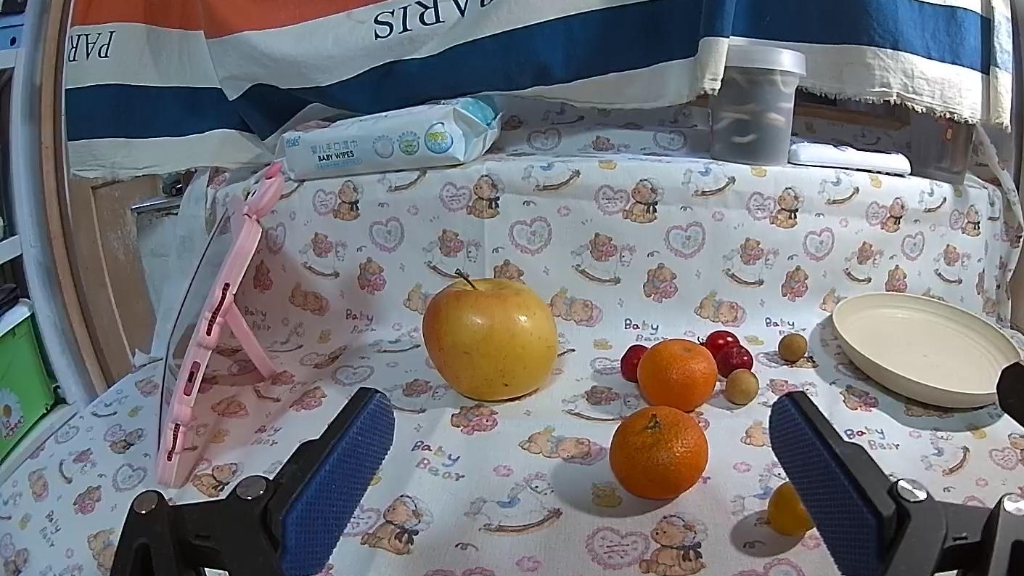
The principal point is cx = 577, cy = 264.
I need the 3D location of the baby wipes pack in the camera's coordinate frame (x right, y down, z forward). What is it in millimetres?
(-102, -109, 347)

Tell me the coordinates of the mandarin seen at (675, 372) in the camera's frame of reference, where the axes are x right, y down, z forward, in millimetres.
(59, 67, 262)

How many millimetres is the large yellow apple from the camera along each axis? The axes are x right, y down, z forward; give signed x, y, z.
(-53, 43, 264)

